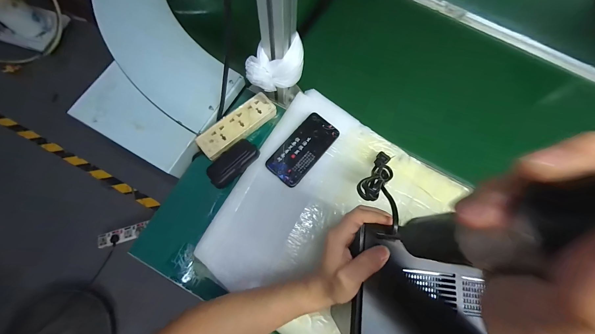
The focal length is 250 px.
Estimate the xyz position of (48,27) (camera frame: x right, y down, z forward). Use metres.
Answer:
(-1.409, -0.789, 1.415)

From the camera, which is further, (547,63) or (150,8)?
(150,8)

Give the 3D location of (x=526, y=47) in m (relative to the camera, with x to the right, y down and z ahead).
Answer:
(0.536, -0.281, 0.586)

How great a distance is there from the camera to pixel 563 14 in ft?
2.346

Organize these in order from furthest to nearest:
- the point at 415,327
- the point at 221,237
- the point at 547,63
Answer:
the point at 547,63
the point at 221,237
the point at 415,327

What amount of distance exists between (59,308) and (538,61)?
1844 mm

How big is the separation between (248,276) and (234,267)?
2.9 cm

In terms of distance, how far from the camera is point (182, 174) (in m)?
0.508

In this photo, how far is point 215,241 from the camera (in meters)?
0.460

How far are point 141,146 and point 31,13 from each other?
51.86 inches

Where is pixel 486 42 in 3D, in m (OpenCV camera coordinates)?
(0.472, -0.312, 0.626)

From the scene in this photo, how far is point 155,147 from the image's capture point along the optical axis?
2.256ft

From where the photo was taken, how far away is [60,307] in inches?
42.17

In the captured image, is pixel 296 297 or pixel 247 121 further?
pixel 247 121

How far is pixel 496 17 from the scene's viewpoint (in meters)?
0.785

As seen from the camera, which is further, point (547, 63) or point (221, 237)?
point (547, 63)

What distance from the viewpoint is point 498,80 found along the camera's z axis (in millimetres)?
624

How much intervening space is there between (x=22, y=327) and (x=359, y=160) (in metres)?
1.495

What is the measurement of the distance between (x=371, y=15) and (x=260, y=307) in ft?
2.496

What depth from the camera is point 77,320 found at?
113.2 cm

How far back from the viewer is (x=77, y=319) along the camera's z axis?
1.131 m

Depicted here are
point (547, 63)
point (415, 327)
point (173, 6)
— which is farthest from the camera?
point (173, 6)

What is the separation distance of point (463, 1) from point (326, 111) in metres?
0.668
